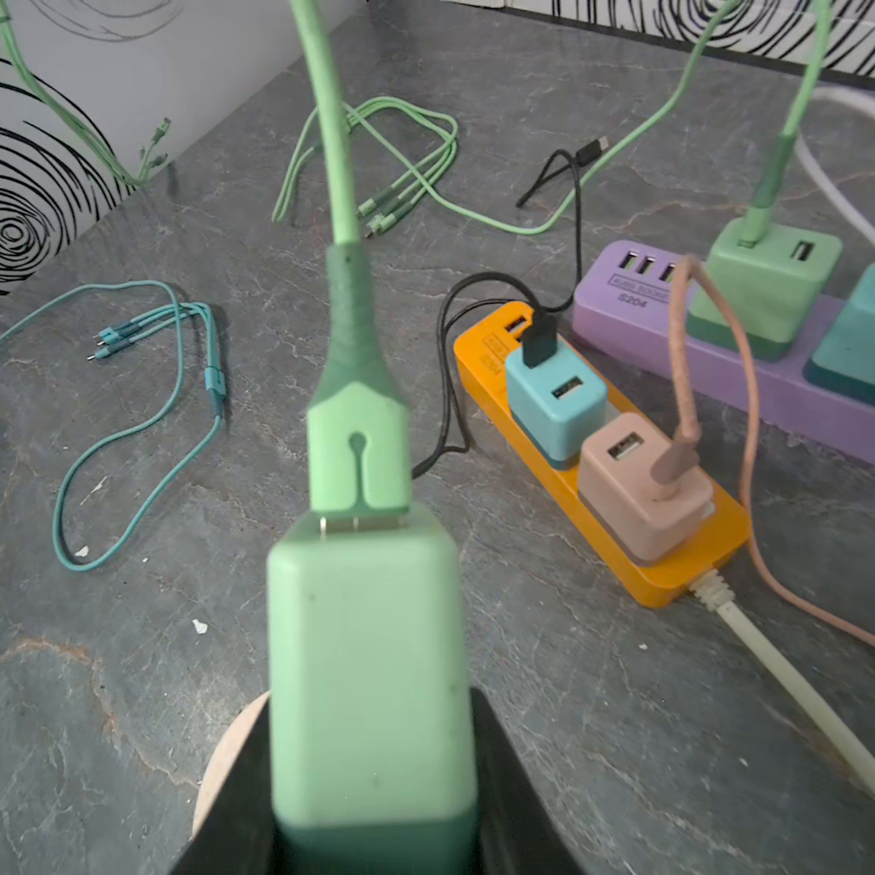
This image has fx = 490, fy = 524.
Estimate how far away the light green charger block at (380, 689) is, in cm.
6.2
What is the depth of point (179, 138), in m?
0.618
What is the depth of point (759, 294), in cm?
19.8
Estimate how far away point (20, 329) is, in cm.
50.0
